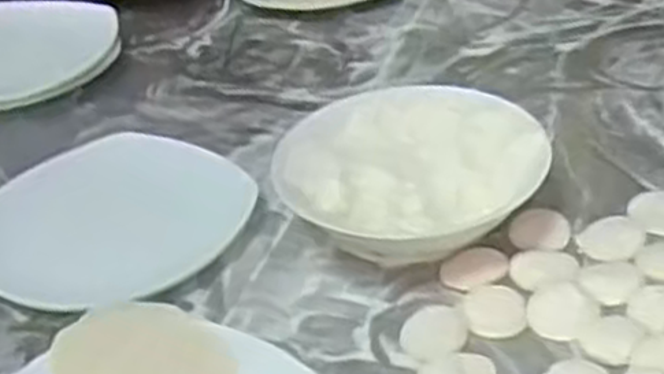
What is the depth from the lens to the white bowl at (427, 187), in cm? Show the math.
Edge pixels: (275, 192), (551, 146)
Actual size parallel to the image plane: about 19.0 cm
Size in the image = sqrt((551 - 275)^2 + (192 - 146)^2) = 280 px
Focal length: about 1040 px
Depth = focal length * actual size / size in the image = 1040 * 19.0 / 280 = 70.6 cm
